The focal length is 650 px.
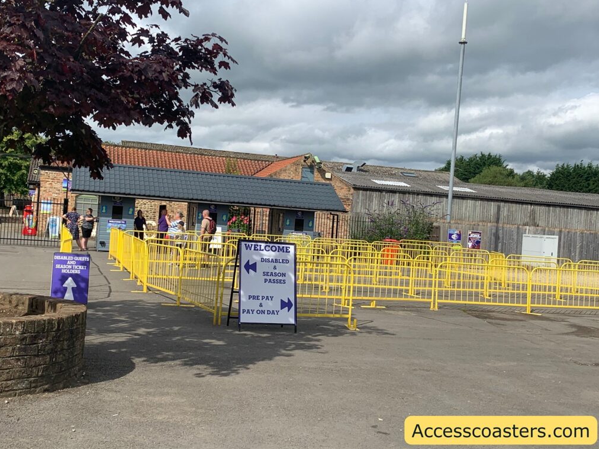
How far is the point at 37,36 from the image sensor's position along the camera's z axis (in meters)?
5.54

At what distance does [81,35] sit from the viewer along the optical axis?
20.7ft

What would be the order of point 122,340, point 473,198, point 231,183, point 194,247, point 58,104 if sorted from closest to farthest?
1. point 58,104
2. point 122,340
3. point 194,247
4. point 231,183
5. point 473,198

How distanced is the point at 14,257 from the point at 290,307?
12687 mm

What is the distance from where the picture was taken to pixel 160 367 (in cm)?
725

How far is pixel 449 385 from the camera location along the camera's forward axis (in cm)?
719

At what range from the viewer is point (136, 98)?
6.65m

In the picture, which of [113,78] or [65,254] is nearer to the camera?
[113,78]

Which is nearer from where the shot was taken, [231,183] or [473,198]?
[231,183]

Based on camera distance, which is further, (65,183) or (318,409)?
(65,183)

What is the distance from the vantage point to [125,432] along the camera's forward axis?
509cm

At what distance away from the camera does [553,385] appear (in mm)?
7492

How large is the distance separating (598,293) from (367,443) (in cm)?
1564

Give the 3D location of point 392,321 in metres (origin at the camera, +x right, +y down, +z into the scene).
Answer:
(1.72, 1.80, 11.99)

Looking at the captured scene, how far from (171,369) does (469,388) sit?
10.8 feet

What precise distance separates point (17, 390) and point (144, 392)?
1124 millimetres

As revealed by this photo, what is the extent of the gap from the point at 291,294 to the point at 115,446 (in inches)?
223

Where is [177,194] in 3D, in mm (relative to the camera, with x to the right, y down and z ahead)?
(-5223, -1264, 27573)

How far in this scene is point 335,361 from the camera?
812 cm

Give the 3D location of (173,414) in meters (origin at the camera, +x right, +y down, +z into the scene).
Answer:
(-1.09, 1.65, 5.59)

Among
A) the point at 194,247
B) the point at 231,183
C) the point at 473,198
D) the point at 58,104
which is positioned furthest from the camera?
the point at 473,198

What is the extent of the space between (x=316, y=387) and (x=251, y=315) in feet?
11.0

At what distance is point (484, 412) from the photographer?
6174 millimetres
